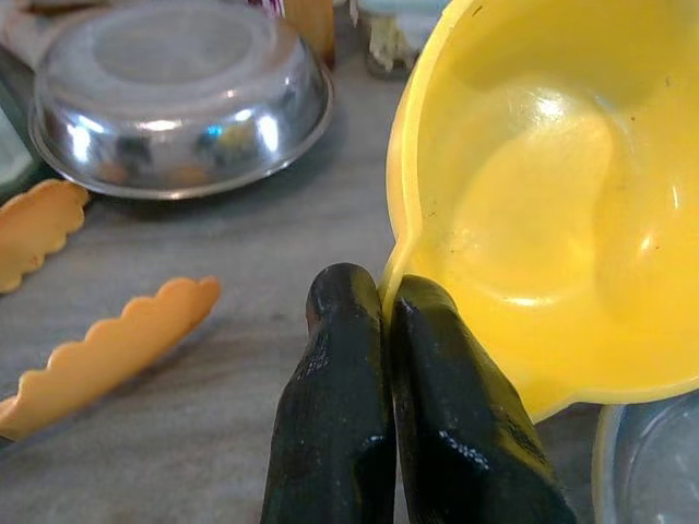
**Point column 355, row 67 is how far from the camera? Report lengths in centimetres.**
35.1 centimetres.

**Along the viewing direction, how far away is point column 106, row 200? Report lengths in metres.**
0.253 metres.

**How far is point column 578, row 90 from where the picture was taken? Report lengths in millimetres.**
146 millimetres.

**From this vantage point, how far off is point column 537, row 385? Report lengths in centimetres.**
12.1 centimetres.

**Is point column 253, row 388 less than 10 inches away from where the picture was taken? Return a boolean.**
True

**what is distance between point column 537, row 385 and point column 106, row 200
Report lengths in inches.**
9.6 inches.

